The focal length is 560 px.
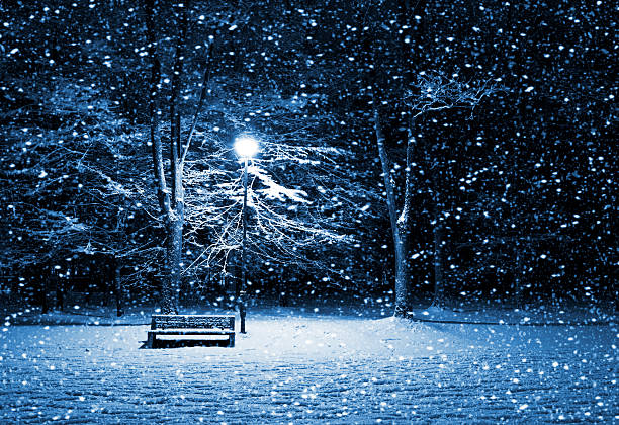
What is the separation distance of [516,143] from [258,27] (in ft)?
48.7

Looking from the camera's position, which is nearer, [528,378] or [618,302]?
[528,378]

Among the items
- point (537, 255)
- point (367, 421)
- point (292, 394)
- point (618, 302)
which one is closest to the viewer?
point (367, 421)

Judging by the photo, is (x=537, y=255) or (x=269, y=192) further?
(x=537, y=255)

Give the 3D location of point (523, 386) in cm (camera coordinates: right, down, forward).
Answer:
(317, 257, 827)

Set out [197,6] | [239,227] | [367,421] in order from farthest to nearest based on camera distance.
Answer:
[239,227]
[197,6]
[367,421]

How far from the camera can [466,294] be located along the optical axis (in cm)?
3634

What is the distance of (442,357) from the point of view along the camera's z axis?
11242mm

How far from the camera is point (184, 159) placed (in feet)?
59.9

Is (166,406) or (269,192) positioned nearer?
(166,406)

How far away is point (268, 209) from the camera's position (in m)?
18.6

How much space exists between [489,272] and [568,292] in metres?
4.98

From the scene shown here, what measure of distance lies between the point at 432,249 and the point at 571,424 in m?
29.3

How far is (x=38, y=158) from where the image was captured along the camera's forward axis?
59.5 feet

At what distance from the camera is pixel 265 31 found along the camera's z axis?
56.2ft

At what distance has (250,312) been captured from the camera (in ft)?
78.0

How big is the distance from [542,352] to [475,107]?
1478 cm

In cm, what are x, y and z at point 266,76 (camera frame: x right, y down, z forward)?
(-146, -463, 1897)

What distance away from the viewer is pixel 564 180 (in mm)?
26844

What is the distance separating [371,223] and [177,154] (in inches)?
469

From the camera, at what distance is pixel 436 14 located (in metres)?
18.7

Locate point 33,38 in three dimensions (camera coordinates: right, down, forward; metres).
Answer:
(-9.16, -5.77, 18.52)

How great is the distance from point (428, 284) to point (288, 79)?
22314 millimetres
